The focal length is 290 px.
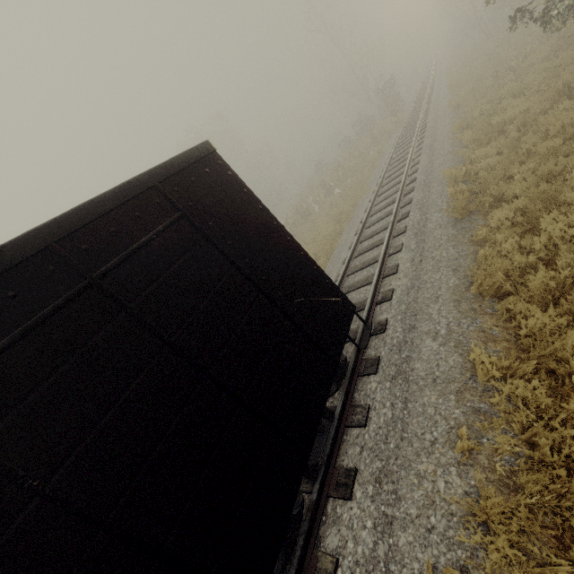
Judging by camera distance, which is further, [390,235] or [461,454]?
[390,235]

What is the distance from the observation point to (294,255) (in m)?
4.64

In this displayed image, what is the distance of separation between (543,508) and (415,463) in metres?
1.30

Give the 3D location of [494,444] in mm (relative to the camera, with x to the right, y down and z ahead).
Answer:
(2555, 1937, 3531)

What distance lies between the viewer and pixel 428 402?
14.3 feet

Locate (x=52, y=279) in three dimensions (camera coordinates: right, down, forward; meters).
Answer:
(-1.99, -0.06, 2.44)

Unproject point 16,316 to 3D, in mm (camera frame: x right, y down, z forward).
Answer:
(-2079, 224, 2207)

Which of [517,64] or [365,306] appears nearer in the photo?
[365,306]

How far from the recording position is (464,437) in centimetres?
365

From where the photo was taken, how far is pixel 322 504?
4117 millimetres

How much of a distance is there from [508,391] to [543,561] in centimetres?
164

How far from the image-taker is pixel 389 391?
489cm

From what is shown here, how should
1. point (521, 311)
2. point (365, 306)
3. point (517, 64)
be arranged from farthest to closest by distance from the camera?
point (517, 64) → point (365, 306) → point (521, 311)

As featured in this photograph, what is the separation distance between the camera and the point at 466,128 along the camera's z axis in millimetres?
13109

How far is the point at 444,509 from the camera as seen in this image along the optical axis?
3.28 meters

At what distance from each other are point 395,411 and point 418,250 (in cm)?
465

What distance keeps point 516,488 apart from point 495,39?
33.1 meters

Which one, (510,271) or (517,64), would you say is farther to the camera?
(517,64)

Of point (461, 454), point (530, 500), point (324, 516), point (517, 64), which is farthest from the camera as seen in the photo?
point (517, 64)

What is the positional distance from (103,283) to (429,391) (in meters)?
4.64

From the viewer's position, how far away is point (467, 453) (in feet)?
11.4

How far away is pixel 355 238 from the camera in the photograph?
35.9 feet

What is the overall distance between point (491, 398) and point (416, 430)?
43.0 inches
